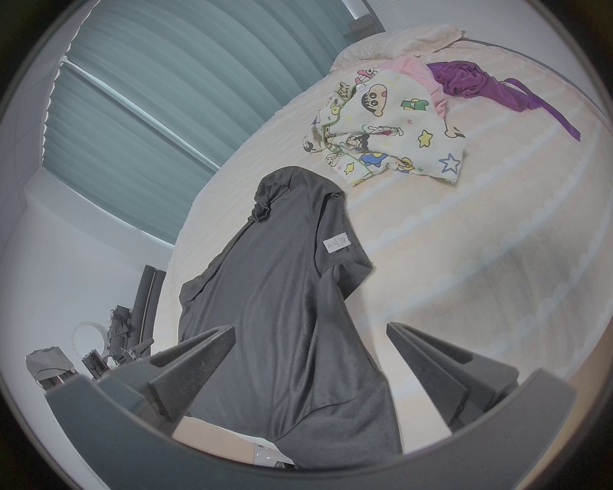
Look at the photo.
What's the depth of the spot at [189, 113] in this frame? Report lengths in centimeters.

96.9 cm.

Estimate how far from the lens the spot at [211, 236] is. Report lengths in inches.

21.7 in.

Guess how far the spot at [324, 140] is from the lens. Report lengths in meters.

0.289 m.

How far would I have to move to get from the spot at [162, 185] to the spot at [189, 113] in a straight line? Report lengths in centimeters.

87.9 cm.

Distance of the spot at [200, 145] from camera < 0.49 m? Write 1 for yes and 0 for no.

0

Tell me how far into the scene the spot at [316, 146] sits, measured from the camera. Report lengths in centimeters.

33.1 cm.

